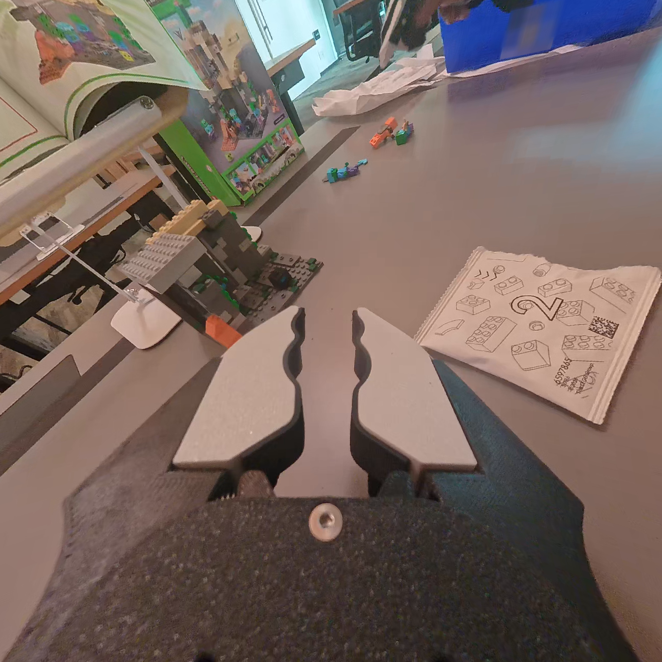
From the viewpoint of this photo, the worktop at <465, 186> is 0.280 m away.
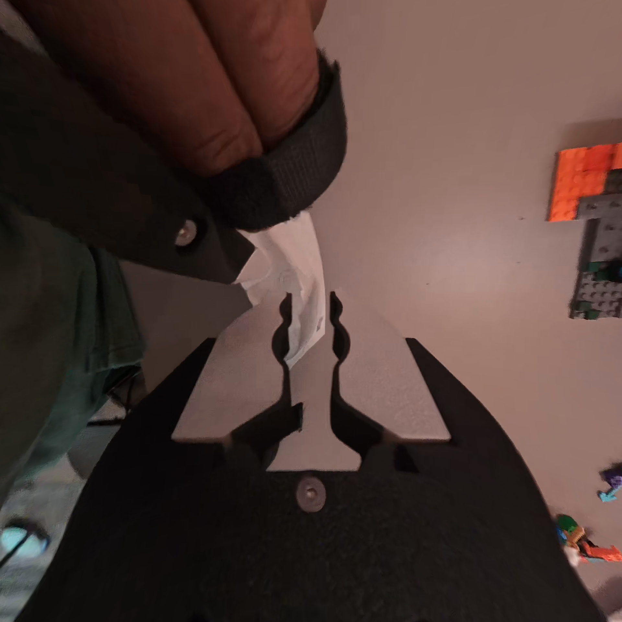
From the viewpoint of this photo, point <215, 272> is 0.067 m away.
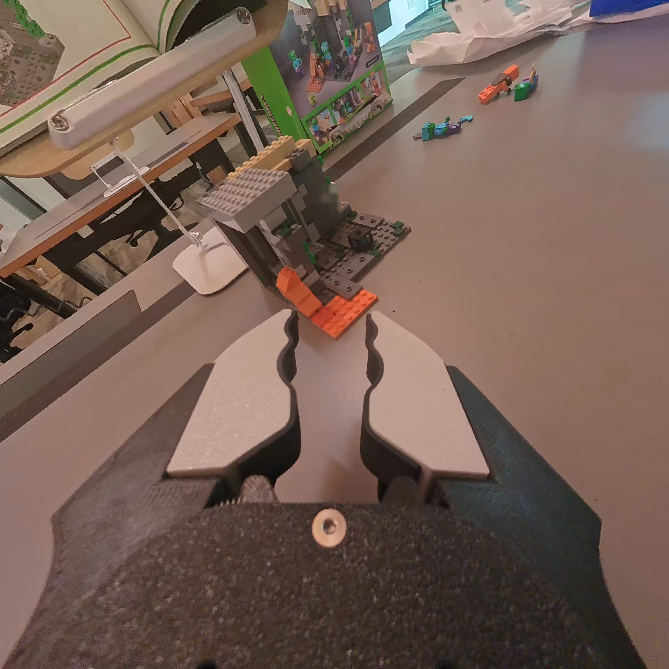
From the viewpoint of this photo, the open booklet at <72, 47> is 0.223 m away.
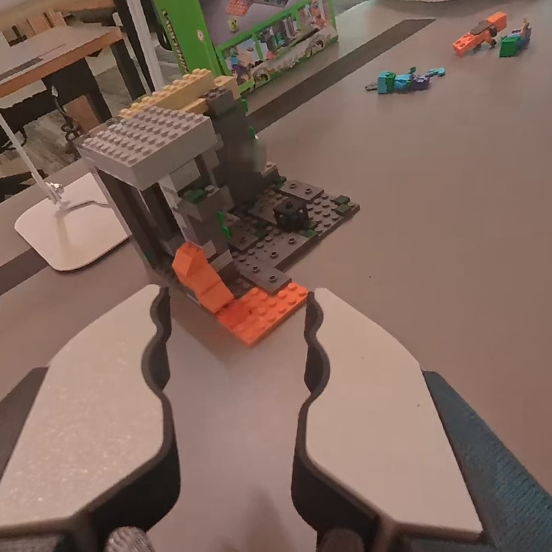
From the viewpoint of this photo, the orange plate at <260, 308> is 0.237 m away.
